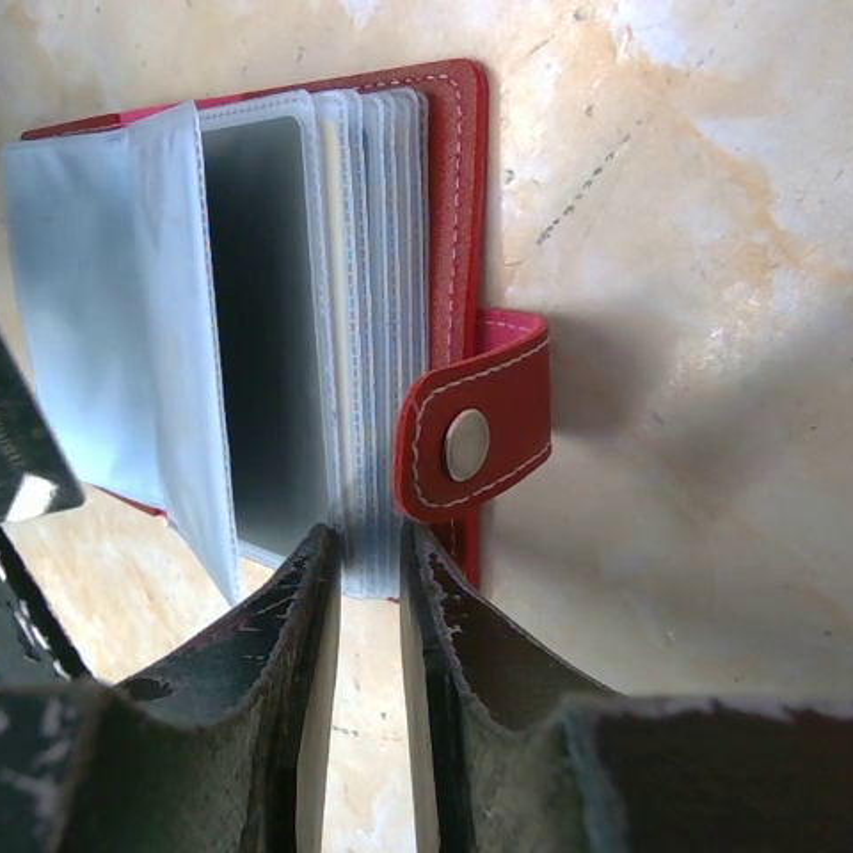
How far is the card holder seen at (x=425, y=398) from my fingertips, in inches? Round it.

2

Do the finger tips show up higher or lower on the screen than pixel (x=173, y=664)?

higher

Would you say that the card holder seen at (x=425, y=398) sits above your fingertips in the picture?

yes

